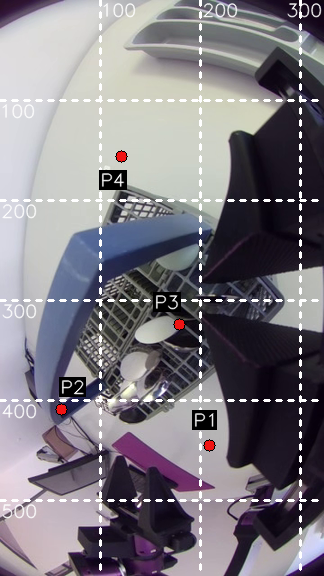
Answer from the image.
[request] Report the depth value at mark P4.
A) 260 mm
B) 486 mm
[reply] A
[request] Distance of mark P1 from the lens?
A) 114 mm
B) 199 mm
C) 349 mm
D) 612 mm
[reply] C
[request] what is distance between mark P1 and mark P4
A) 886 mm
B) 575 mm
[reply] B
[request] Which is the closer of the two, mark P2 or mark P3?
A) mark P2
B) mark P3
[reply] B
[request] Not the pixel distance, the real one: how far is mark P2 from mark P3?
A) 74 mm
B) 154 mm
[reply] B
